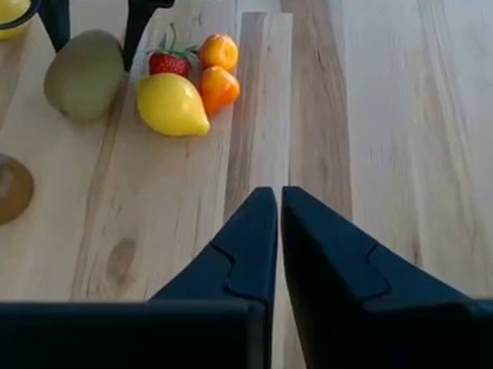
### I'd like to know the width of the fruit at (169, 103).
4.6 centimetres

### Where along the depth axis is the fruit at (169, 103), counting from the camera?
32.1 centimetres

